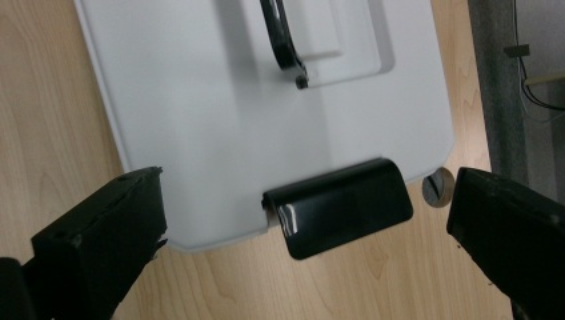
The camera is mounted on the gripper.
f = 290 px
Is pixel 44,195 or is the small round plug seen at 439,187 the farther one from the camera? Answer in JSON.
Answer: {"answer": "small round plug seen at 439,187"}
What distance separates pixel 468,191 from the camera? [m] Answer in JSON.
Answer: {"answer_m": 0.080}
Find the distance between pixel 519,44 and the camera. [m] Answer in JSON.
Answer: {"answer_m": 1.165}
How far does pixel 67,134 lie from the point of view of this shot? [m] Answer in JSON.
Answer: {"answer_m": 0.238}
